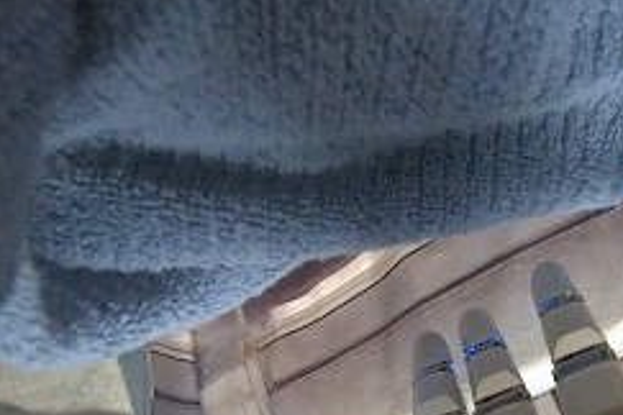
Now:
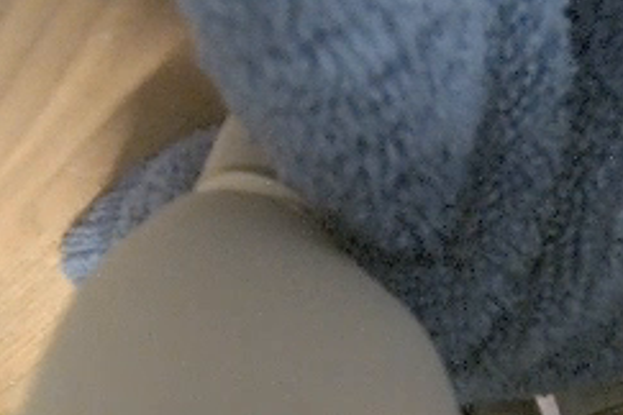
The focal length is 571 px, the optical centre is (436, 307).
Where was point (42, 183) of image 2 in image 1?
out of view
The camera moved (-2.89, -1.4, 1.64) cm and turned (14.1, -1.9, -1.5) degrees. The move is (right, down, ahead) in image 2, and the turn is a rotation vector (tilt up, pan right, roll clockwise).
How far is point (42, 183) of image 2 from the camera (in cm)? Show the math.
Match in image 1: out of view, so can't triangulate
Depth ≈ 13.0 cm
